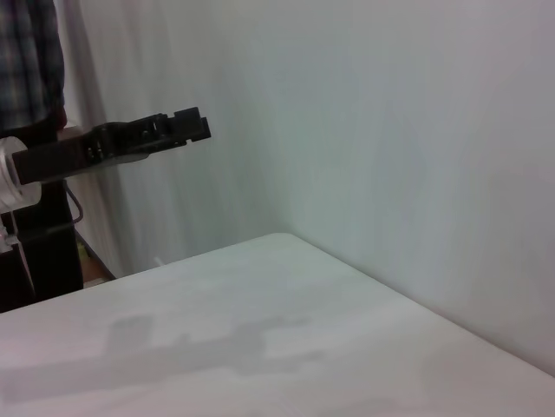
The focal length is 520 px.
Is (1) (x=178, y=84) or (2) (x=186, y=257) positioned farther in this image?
(2) (x=186, y=257)

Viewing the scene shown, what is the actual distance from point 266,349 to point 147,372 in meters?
0.128

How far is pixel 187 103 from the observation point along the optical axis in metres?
1.053

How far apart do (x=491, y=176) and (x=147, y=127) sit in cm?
32.9

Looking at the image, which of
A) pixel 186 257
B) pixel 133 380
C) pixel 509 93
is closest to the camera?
pixel 509 93

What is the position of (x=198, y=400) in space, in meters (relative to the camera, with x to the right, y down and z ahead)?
(-0.082, 0.184, 0.512)

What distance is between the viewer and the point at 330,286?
0.689 m

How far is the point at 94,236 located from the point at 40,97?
957 mm

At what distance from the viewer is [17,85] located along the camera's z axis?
1.393 m

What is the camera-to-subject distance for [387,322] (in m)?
0.602

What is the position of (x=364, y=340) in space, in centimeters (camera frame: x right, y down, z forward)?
(8.9, 14.3, 57.4)

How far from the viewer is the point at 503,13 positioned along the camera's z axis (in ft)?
1.445

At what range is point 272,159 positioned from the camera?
83.0 cm

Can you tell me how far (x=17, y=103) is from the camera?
140.6 centimetres

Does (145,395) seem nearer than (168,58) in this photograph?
Yes

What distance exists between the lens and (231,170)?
38.03 inches

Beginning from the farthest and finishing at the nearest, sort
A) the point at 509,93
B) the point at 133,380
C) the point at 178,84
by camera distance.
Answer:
the point at 178,84
the point at 133,380
the point at 509,93

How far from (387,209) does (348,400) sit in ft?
0.779

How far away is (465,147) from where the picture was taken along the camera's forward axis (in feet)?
1.680

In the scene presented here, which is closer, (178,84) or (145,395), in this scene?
(145,395)

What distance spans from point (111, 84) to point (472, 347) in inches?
48.40

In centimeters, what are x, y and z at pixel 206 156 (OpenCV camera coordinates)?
(-15.3, -10.5, 104.6)

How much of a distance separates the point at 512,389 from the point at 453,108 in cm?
26.8
